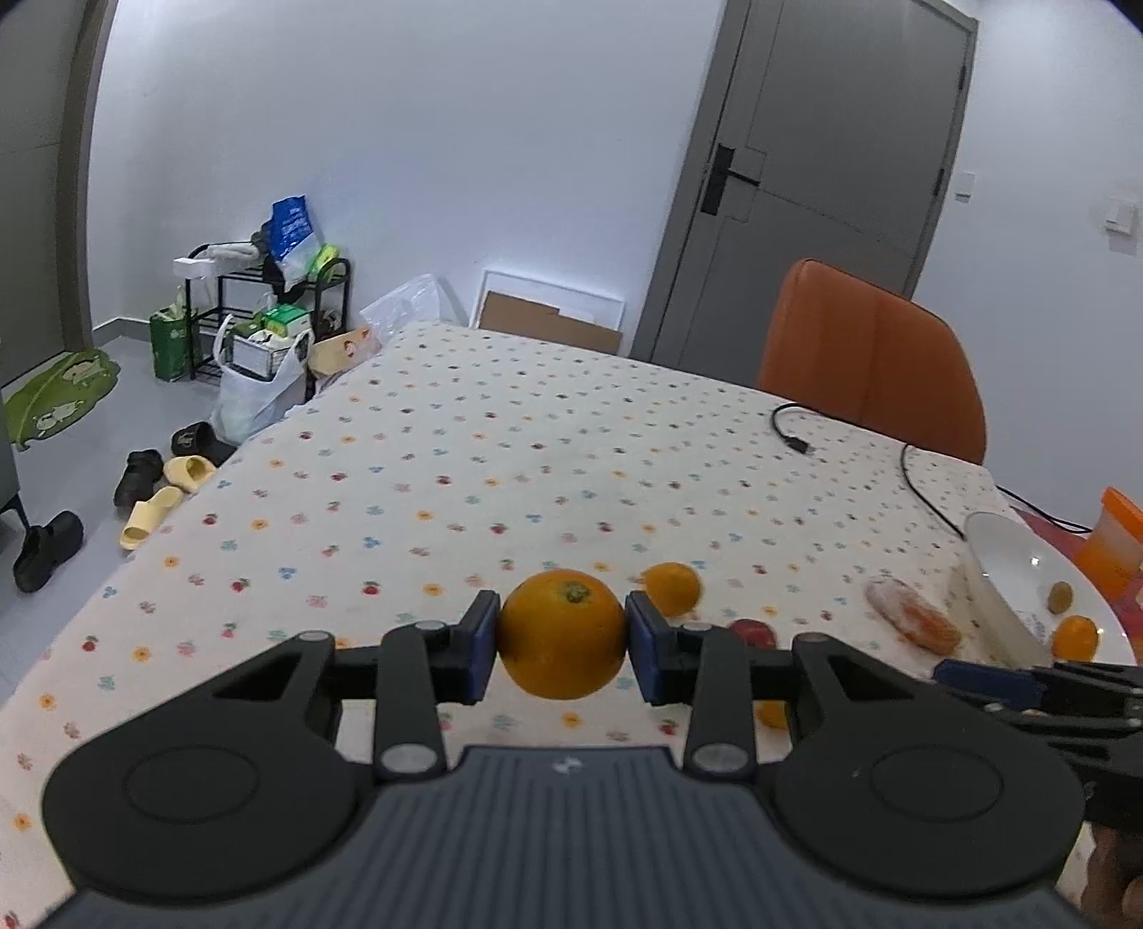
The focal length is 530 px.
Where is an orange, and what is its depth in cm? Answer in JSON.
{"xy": [561, 630], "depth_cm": 13.0}
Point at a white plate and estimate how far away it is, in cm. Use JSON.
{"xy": [1014, 569], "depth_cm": 31.9}
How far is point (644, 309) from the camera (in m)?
1.63
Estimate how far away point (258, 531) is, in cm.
21.4
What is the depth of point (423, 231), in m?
1.56
